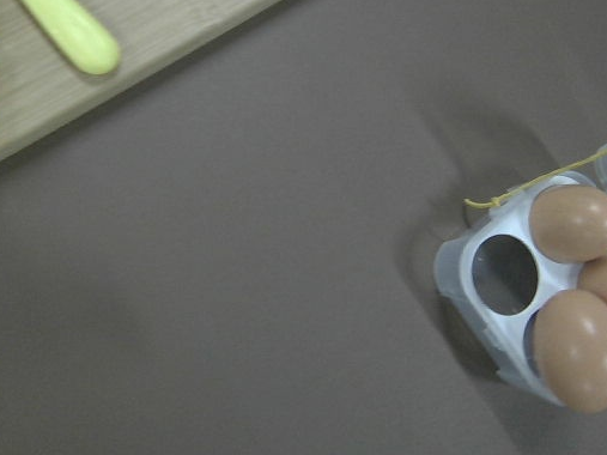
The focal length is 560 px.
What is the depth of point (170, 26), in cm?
28.6
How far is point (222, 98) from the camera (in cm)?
30.3
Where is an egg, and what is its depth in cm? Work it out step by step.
Pixel: (578, 338)
Edge pixels: (581, 290), (581, 411)
Size in pixels = 411 − 290 = 121 px
True size ≈ 5.7 cm
Depth = focal length × true size / size in pixels = 560 × 5.7 / 121 = 26.4 cm
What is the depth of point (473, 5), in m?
0.355
